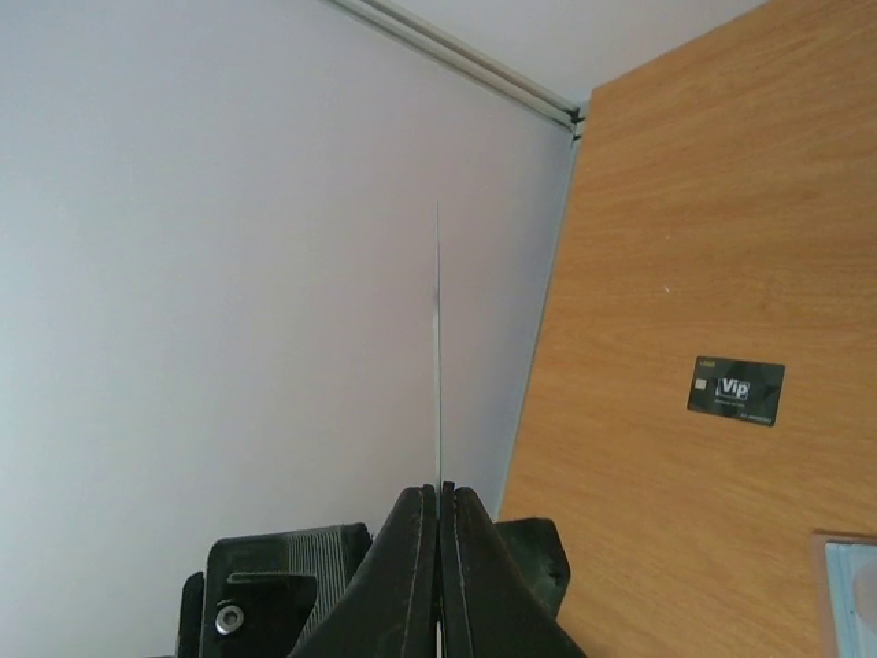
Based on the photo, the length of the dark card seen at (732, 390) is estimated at eight centimetres.
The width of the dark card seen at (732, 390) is five centimetres.
